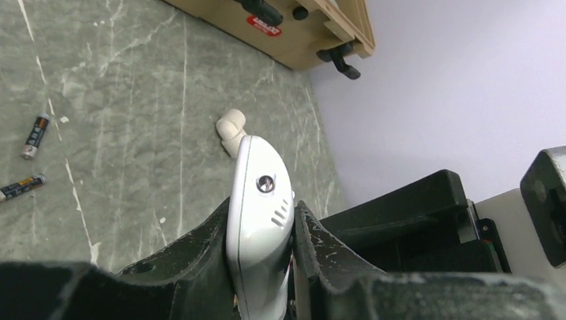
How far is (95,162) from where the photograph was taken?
1.110 feet

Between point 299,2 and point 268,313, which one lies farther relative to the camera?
point 299,2

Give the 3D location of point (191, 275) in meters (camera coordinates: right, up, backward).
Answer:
(-0.018, -0.023, -0.069)

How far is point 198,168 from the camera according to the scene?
1.486 feet

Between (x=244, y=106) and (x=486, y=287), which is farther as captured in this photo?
(x=244, y=106)

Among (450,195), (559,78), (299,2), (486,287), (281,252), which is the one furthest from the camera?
(559,78)

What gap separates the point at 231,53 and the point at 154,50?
0.17m

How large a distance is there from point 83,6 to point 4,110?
0.15 metres

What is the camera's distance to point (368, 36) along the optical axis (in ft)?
2.25

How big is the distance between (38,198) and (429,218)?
304 millimetres

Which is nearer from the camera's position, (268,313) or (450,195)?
(268,313)

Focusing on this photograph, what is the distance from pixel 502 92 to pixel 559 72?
92mm

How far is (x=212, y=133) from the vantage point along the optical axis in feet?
1.62

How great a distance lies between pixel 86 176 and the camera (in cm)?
32.7

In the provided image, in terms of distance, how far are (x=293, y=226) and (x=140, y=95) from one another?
34.5 cm

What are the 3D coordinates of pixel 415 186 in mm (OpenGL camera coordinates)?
(70, -14, -182)

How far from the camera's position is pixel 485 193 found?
0.70 meters

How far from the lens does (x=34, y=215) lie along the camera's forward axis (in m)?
0.28

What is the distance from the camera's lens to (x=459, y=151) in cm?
71.0

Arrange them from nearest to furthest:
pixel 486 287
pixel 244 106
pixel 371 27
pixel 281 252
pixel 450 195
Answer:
pixel 486 287
pixel 281 252
pixel 450 195
pixel 244 106
pixel 371 27

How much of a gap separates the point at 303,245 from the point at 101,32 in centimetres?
38.8

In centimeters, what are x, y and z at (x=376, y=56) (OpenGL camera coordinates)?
(20.8, 23.0, -77.0)

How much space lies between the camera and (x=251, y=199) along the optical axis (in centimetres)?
11.2
